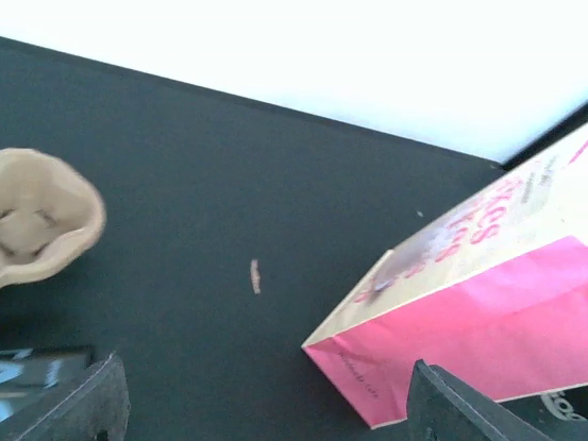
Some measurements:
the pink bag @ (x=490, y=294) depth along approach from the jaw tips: 15.4 cm.
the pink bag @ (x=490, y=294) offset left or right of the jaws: Right 14.1 cm.
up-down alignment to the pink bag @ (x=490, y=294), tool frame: Down 7.3 cm.
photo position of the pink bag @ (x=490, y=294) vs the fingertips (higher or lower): Higher.
